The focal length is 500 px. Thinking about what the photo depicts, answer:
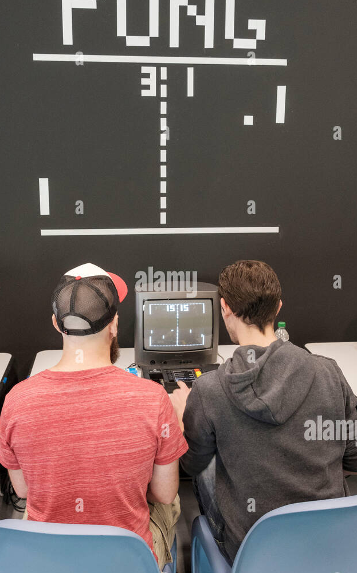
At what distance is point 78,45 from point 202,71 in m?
0.62

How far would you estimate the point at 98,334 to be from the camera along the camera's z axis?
4.29ft

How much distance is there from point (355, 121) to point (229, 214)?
2.68ft

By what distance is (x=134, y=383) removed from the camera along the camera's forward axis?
1.24 metres

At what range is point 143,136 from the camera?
2555 millimetres

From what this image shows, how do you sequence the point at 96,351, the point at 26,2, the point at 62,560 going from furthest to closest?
the point at 26,2, the point at 96,351, the point at 62,560

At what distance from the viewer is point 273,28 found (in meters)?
2.56

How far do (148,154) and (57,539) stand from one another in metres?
1.97

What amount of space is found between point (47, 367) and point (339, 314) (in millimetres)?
1622

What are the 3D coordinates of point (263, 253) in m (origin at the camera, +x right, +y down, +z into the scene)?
(0.46, -0.18, 2.73)

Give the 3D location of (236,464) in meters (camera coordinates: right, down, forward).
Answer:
(0.16, 0.49, 1.36)

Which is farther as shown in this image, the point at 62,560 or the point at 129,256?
the point at 129,256

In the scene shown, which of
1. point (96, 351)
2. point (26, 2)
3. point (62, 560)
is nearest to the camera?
point (62, 560)

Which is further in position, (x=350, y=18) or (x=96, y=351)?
(x=350, y=18)

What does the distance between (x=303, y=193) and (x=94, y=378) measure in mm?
1876

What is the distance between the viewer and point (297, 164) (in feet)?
8.82

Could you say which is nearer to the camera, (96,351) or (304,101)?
(96,351)

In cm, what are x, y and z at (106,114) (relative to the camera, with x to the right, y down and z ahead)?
(-36, -85, 252)

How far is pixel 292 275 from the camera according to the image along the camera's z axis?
2.78 meters

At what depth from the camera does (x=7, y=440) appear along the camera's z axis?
4.08 feet

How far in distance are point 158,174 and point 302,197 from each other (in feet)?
2.57

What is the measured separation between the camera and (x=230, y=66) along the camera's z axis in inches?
101

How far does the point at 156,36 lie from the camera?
8.17ft
